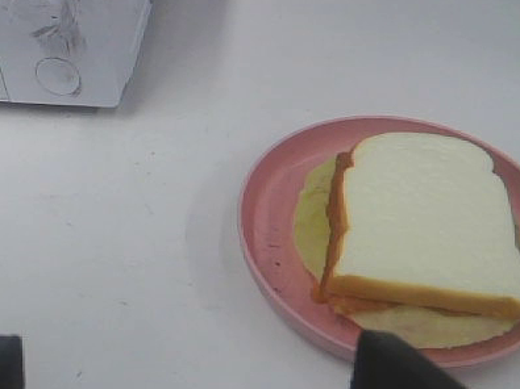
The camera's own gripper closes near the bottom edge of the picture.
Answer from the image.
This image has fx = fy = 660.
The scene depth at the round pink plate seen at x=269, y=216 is 0.460 m.
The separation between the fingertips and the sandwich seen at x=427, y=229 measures 0.311 m.
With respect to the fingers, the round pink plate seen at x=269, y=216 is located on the right.
